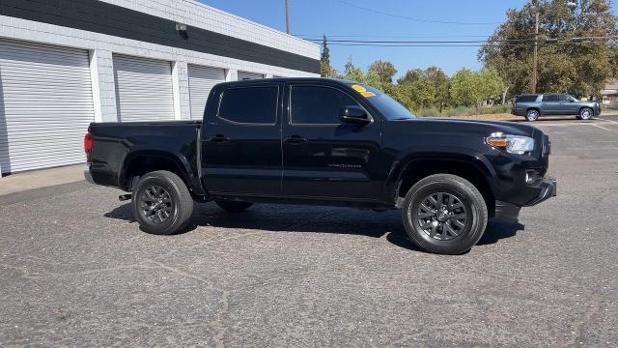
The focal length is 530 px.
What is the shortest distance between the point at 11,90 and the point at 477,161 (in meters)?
11.5

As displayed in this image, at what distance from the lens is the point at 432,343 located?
3.41m

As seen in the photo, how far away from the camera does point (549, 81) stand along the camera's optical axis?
181 feet

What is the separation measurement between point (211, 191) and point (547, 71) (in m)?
55.0

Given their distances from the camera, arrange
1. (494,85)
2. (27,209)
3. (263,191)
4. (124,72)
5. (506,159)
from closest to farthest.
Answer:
(506,159) < (263,191) < (27,209) < (124,72) < (494,85)

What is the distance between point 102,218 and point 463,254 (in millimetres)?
5067

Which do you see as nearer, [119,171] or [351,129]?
[351,129]

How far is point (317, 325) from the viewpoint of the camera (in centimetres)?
373

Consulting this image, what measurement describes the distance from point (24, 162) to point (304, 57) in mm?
20260

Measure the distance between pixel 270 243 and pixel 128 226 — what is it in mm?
2209

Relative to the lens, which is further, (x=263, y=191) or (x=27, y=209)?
(x=27, y=209)

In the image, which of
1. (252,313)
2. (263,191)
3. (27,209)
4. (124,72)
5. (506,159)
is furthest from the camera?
(124,72)

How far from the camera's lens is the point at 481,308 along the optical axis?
395cm

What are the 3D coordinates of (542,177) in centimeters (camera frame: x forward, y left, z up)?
(530, -234, -3)

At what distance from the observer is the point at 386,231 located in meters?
6.42

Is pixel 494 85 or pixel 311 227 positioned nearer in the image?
pixel 311 227

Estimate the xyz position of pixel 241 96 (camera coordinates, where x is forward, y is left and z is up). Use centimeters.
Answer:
(635, 81, 93)

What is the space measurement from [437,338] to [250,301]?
1.50 meters

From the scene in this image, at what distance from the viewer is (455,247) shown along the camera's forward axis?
5.27 meters

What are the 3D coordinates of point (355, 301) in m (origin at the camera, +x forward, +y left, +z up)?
(4.15, -0.37, -1.00)

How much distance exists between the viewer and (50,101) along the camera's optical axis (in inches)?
536

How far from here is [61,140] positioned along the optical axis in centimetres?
1411

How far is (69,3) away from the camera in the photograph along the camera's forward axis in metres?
13.7
